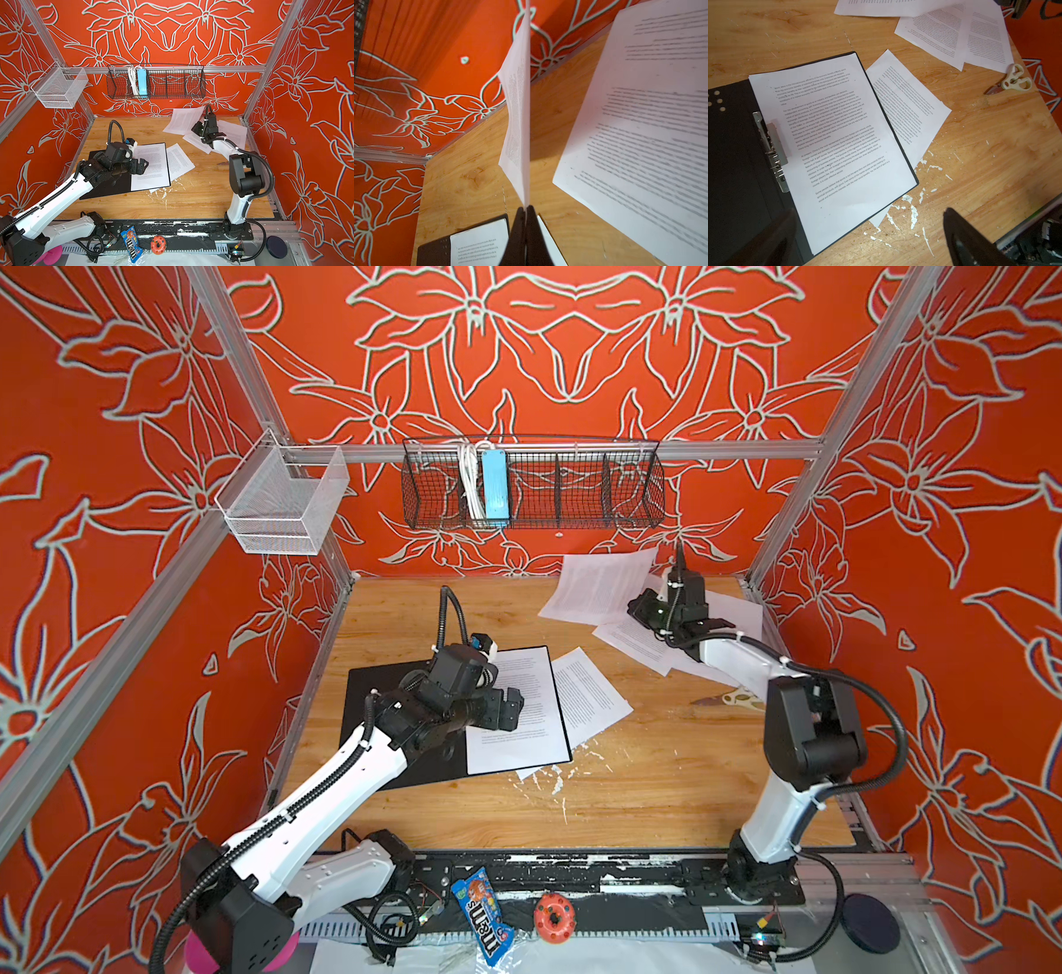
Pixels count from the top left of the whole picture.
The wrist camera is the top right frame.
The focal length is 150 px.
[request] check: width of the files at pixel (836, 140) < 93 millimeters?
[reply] No
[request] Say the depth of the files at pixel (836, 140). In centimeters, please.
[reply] 28.8 centimeters
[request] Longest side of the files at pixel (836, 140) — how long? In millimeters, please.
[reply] 305 millimeters
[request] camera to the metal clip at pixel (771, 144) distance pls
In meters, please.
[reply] 0.257 meters
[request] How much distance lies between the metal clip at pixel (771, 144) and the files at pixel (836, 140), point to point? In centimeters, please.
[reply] 11.0 centimeters
